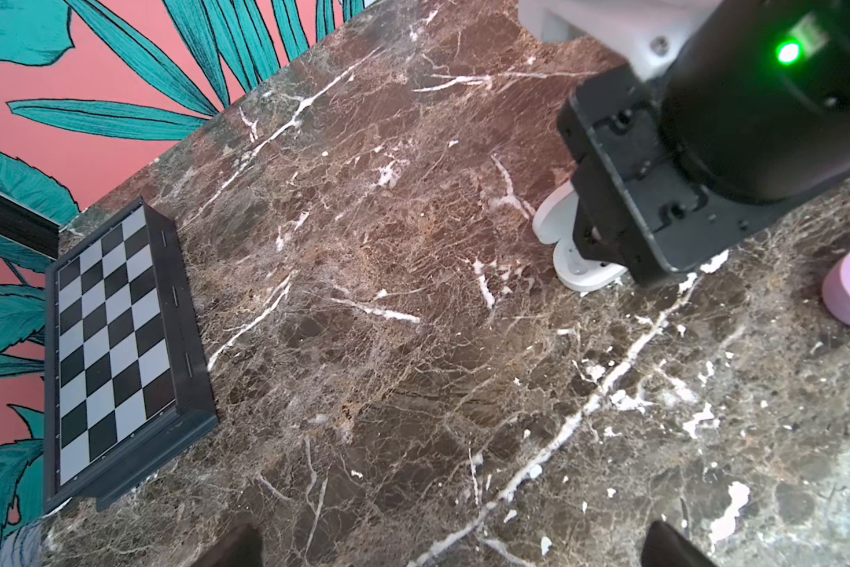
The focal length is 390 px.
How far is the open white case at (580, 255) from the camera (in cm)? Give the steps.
Physical span ≈ 6.2 cm
Opposite edges: (545, 200), (601, 288)
Span in pixels = sqrt((601 - 545)^2 + (288 - 200)^2) = 104 px
Depth = focal length * physical span / span in pixels = 390 * 6.2 / 104 = 23.2 cm
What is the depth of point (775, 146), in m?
0.101
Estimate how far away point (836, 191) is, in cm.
23.6
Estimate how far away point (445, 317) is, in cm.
28.7
